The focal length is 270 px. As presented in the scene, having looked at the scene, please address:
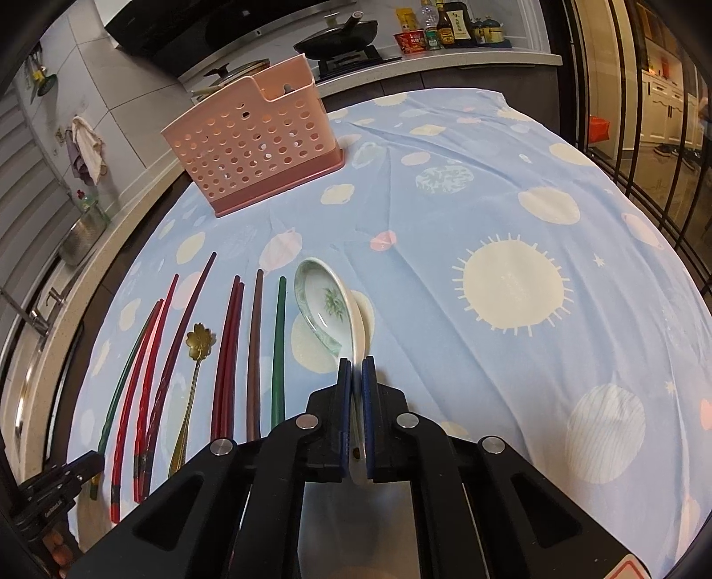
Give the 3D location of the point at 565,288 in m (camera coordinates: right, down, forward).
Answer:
(0.115, -0.006, 0.122)

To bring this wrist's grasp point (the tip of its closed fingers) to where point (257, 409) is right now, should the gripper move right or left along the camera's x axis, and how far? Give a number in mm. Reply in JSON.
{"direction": "left", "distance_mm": 57}

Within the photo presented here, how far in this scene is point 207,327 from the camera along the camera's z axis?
19.4 cm

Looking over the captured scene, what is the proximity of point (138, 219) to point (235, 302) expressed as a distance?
0.597 m

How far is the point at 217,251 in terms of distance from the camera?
0.260 meters

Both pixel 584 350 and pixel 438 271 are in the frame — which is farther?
pixel 438 271

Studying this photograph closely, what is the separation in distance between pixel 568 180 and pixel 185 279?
1.258 feet

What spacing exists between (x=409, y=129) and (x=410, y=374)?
0.317 meters

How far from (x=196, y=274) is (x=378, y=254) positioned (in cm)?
19.2

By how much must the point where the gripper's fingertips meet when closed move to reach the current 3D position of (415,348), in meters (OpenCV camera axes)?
(0.027, -0.012, 0.004)

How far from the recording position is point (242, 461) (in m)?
0.062

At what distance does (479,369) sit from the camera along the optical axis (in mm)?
115

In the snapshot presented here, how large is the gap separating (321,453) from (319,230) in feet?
0.599

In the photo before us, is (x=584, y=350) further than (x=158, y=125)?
No

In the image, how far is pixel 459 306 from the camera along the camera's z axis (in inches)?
5.46

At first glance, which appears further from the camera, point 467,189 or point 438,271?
point 467,189

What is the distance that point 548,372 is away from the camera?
101mm

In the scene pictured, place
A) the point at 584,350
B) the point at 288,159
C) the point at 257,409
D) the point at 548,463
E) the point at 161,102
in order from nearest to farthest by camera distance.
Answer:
the point at 548,463 < the point at 584,350 < the point at 257,409 < the point at 288,159 < the point at 161,102

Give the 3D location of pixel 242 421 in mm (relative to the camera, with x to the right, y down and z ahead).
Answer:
(-65, 68, 136)

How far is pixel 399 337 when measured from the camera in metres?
0.140

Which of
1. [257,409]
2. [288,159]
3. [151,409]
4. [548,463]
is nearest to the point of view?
[548,463]

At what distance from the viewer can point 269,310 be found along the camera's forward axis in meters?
0.181

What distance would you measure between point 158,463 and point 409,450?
0.597 ft

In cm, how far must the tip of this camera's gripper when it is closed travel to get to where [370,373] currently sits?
2.9

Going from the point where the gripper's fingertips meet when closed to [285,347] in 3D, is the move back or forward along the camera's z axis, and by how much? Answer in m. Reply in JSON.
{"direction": "forward", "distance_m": 0.029}

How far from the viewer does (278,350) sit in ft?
0.520

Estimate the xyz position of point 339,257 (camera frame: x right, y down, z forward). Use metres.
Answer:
(-0.013, -0.030, 0.191)
